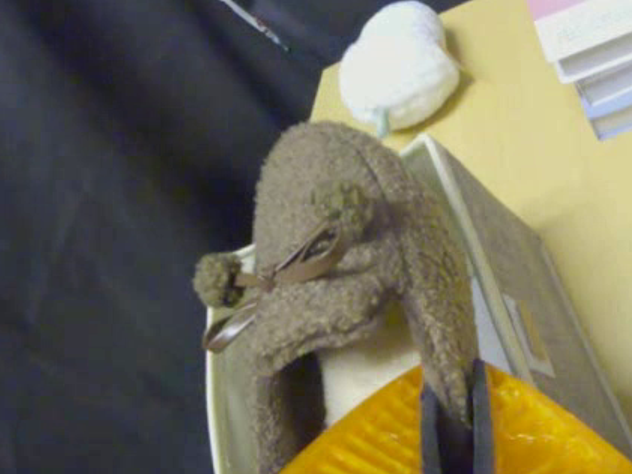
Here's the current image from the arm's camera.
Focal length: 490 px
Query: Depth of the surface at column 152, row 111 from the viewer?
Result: 0.654 m
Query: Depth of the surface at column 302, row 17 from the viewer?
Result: 0.787 m
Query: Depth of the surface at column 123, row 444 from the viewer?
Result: 0.523 m
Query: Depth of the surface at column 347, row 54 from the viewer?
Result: 0.520 m
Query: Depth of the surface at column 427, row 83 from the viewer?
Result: 0.477 m
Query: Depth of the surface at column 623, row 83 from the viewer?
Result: 0.314 m
